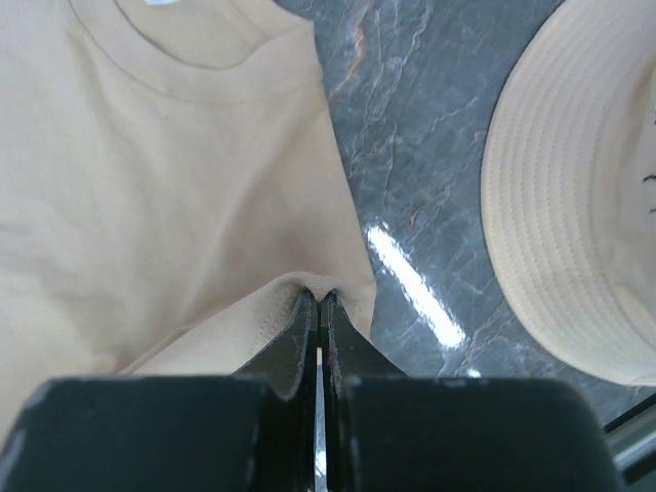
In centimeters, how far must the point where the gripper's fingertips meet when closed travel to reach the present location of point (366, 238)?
11.6

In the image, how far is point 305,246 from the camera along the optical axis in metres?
0.259

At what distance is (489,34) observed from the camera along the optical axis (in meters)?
0.249

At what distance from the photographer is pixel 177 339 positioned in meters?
0.261

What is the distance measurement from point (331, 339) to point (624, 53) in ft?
0.812

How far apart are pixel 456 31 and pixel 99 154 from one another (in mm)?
241

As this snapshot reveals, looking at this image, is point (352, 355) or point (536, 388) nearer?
point (536, 388)

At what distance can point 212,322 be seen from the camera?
0.253 metres

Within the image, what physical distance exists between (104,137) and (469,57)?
0.239 meters

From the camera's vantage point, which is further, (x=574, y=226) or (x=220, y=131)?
(x=220, y=131)

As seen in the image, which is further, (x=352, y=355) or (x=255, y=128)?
(x=255, y=128)

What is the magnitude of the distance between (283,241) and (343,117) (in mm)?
88

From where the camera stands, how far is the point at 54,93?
25.6cm

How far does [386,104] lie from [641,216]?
150 millimetres

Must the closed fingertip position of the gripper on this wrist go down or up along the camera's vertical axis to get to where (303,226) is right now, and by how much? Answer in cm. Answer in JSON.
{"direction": "up", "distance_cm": 3.4}

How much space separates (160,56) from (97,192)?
0.315 feet

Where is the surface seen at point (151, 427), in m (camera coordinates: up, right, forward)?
(-0.014, -0.014, 0.032)

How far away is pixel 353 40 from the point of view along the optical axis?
25.1cm

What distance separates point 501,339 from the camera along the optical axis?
0.858ft

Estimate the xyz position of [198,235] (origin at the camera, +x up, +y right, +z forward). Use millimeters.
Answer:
(8, -83, 260)

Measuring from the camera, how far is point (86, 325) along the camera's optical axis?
0.869 ft

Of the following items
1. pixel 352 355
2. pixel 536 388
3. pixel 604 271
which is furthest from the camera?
pixel 604 271

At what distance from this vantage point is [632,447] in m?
0.264

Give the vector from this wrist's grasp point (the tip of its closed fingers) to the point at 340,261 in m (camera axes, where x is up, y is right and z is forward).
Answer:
(0.011, 0.011, 0.109)

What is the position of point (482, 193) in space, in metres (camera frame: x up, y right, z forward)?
(0.034, 0.099, 0.254)

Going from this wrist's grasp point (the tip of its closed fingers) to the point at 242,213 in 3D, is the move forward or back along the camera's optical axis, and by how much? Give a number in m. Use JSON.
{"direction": "forward", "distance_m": 0.110}

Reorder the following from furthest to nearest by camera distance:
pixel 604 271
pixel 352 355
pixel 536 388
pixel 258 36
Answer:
pixel 258 36, pixel 604 271, pixel 352 355, pixel 536 388
